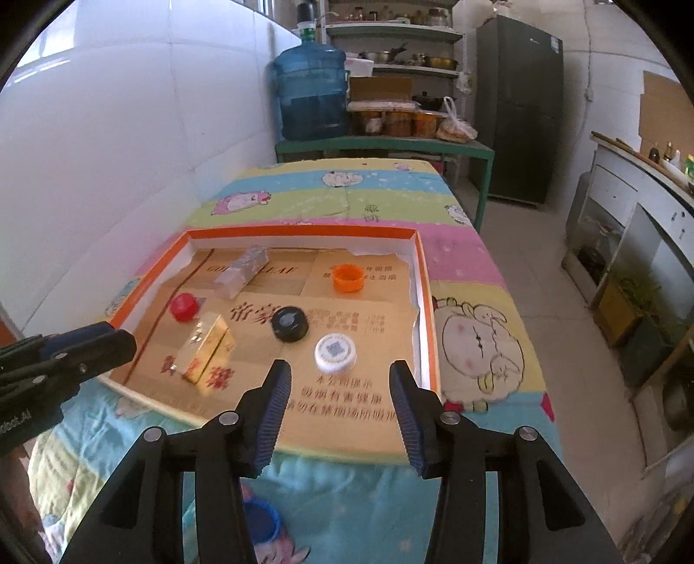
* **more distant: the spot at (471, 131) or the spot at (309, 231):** the spot at (471, 131)
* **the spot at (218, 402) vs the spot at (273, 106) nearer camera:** the spot at (218, 402)
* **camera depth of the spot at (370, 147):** 83.1 cm
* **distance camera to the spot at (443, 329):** 21.8 cm
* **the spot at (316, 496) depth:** 12.6 cm
